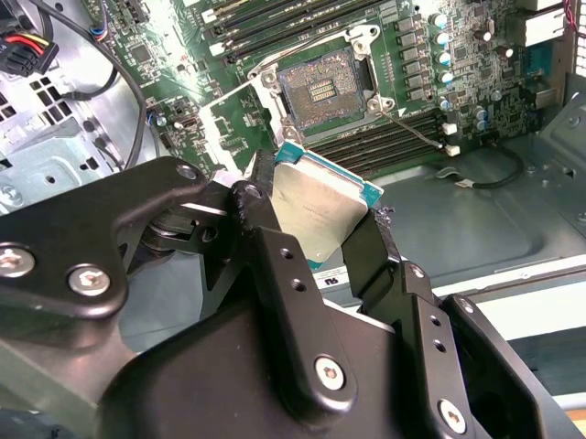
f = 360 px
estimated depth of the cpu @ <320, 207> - 5.7in
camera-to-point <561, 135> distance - 9.3in
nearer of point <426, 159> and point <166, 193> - Point <166, 193>
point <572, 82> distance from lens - 9.6in
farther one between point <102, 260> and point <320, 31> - Point <320, 31>
